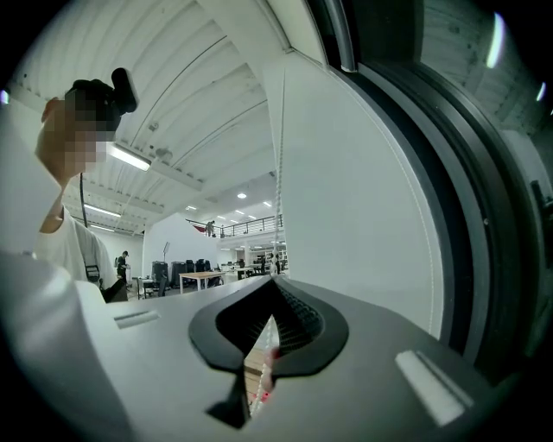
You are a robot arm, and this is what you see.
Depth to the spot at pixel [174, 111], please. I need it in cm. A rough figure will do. I'd say 91 cm.
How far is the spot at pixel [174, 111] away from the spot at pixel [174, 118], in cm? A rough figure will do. Straight line: 9 cm.
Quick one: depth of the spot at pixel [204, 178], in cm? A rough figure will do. About 208 cm from the camera.
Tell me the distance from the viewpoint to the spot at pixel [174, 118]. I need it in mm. 979 mm or so.
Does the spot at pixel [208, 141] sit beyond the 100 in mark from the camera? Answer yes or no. no
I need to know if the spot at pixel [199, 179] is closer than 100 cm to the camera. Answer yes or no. no
